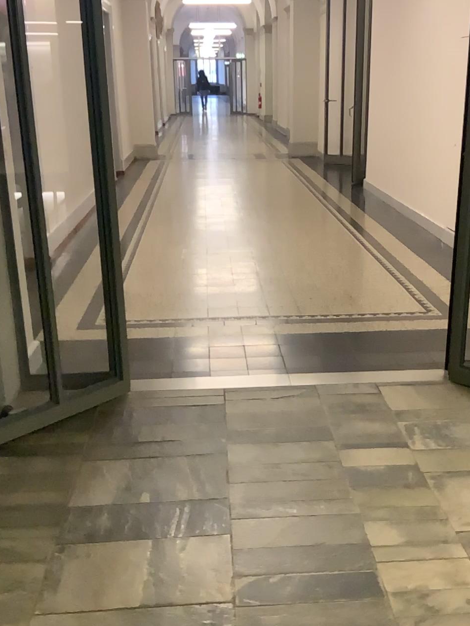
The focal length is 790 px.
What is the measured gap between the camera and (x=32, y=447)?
10.8ft

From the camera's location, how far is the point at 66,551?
101 inches

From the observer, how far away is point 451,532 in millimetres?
2601

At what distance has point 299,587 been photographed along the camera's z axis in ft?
7.71

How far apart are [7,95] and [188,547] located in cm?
220

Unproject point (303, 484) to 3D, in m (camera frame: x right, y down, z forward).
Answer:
(0.26, 0.65, 2.94)

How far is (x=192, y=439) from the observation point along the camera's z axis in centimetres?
331

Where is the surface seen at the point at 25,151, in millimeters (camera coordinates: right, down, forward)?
(-965, -745, 3724)

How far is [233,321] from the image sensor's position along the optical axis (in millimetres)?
4844

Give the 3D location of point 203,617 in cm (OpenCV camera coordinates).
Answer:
(-9, 87, 223)

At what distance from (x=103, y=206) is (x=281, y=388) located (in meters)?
1.20

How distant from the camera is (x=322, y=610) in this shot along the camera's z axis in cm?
224

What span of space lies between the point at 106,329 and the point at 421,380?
1.56 m

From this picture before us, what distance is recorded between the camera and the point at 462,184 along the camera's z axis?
3686mm

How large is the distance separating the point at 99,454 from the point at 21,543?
25.0 inches

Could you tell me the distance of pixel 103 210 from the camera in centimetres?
362
